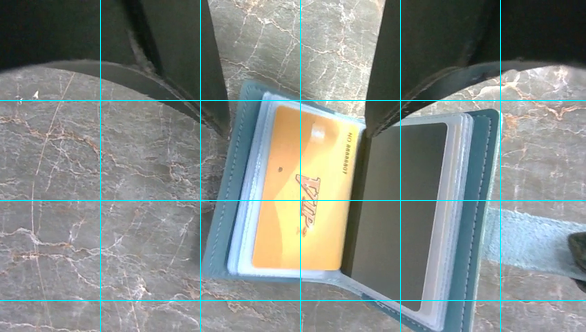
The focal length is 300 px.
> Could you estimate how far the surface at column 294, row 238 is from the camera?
Roughly 15.7 cm.
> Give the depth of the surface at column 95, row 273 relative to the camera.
Roughly 15.5 cm.
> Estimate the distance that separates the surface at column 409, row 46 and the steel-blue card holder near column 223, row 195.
Roughly 10.6 cm.
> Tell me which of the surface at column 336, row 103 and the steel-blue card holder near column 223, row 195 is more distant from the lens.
The surface at column 336, row 103.
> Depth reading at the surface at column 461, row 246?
Roughly 11.9 cm.
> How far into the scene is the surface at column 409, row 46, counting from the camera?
Roughly 9.1 cm.
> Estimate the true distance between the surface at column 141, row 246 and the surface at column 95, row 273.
Roughly 2.5 cm.
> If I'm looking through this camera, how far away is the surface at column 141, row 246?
Roughly 16.1 cm.
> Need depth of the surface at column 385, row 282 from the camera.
Roughly 14.2 cm.
